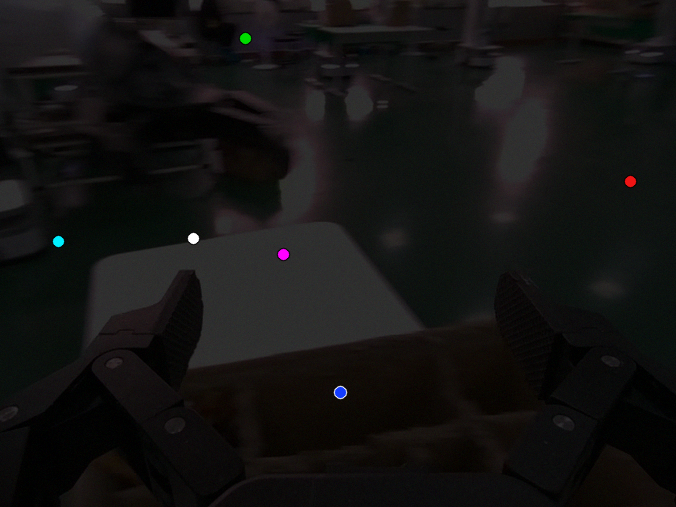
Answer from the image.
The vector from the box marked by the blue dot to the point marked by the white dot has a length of 2.15 m.
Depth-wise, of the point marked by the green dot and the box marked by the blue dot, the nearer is the box marked by the blue dot.
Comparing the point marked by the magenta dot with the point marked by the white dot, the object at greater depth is the point marked by the white dot.
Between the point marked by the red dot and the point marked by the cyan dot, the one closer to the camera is the point marked by the cyan dot.
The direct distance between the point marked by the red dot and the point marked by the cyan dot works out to 3.36 m.
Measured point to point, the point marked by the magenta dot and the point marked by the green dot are 5.05 m apart.
